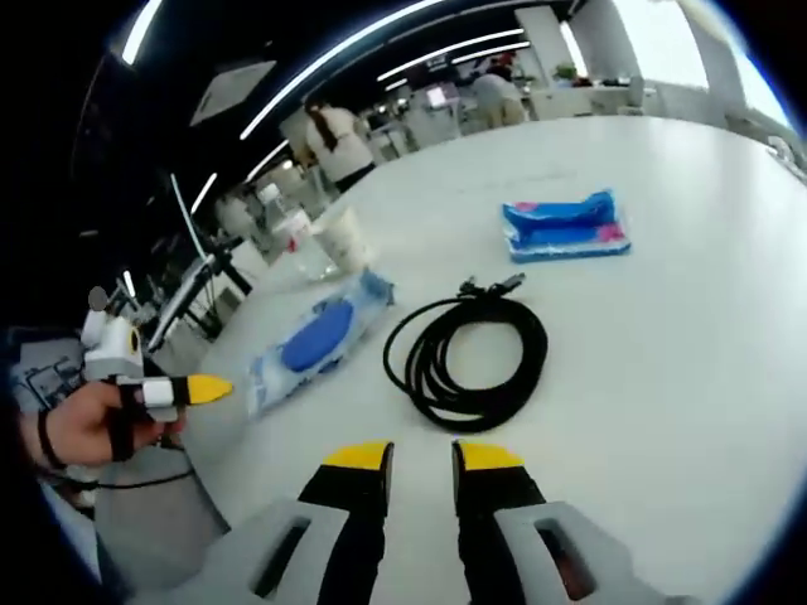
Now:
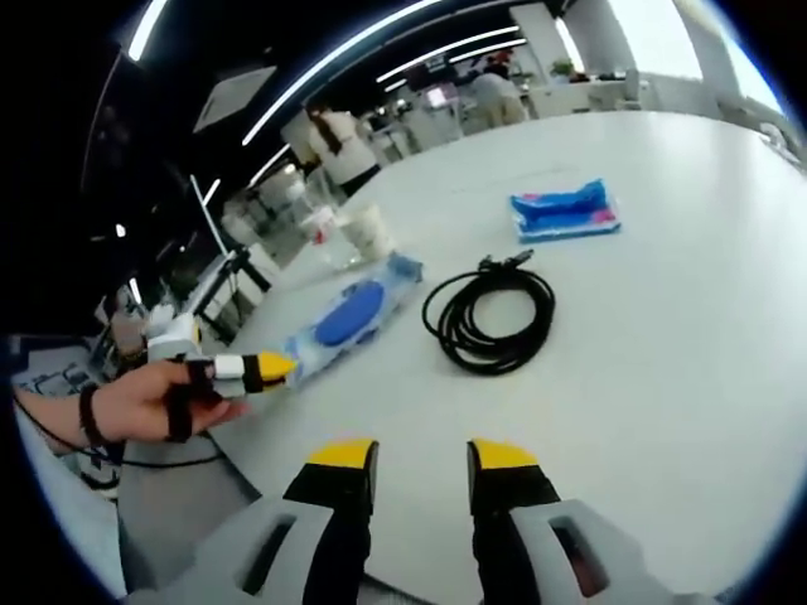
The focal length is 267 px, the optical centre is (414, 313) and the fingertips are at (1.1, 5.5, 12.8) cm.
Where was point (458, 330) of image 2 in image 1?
[428, 375]
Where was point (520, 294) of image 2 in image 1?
[505, 327]
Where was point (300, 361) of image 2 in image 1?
[264, 385]
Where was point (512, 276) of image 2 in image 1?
[497, 305]
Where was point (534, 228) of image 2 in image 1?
[527, 245]
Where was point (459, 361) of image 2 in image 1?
[428, 413]
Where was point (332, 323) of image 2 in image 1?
[299, 344]
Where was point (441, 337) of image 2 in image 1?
[408, 385]
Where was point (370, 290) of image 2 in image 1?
[339, 309]
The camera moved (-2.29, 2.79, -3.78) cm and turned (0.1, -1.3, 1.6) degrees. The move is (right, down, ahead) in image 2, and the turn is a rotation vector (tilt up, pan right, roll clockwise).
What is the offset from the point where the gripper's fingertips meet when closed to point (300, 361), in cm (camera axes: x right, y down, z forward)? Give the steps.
Match in image 1: (264, 385)
Lens distortion: too large to triangulate
Depth ≈ 30.5 cm
Right of the camera ≈ -14.0 cm
Down from the camera ≈ 5.9 cm
Offset = (right, down, depth) - fingertips = (-14.0, 5.9, 30.5) - (1.1, 5.5, 12.8) = (-15.1, 0.4, 17.7) cm
Between the fingers? no
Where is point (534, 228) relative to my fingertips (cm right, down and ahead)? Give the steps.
Match in image 1: (527, 245)
Lens distortion: too large to triangulate
Depth ≈ 27.4 cm
Right of the camera ≈ 13.7 cm
Down from the camera ≈ -9.7 cm
Offset = (right, down, depth) - fingertips = (13.7, -9.7, 27.4) - (1.1, 5.5, 12.8) = (12.6, -15.2, 14.6) cm
Between the fingers? no
